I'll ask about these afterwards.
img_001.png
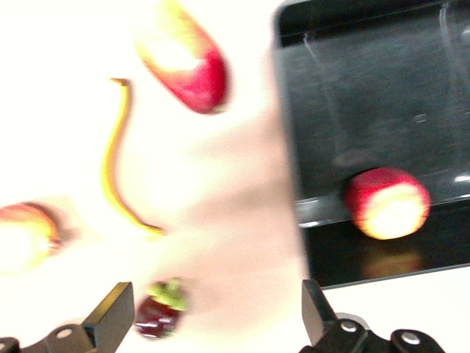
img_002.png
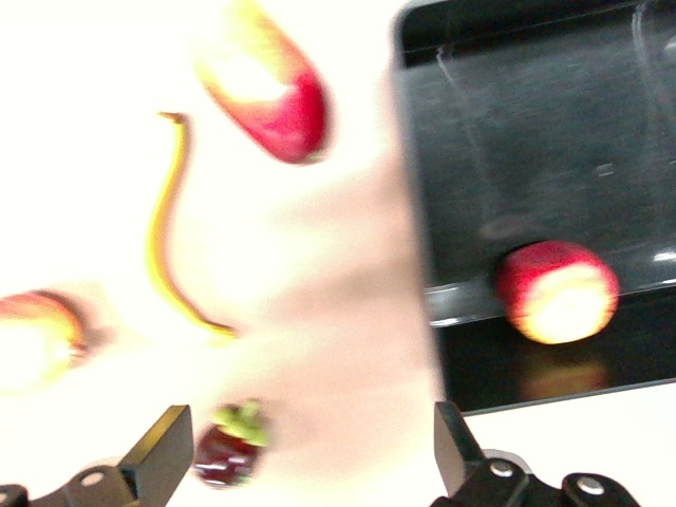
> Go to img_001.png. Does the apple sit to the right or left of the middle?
Right.
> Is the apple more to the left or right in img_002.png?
Right.
